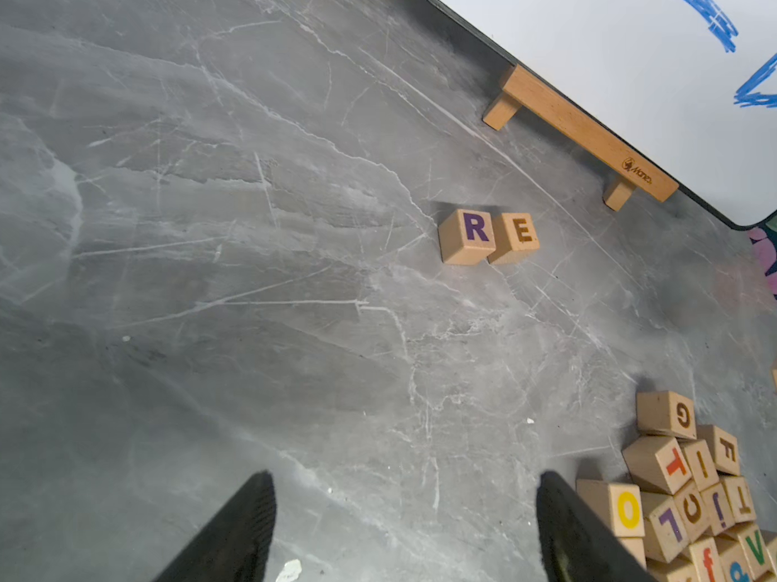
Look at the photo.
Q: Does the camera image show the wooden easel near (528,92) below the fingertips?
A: No.
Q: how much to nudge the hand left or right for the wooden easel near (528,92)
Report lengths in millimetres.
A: 97 millimetres right.
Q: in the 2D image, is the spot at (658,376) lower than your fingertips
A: No.
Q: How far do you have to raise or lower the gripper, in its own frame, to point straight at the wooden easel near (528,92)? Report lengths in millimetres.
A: 78 millimetres up.
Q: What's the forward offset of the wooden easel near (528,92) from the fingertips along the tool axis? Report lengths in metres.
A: Approx. 0.284 metres.
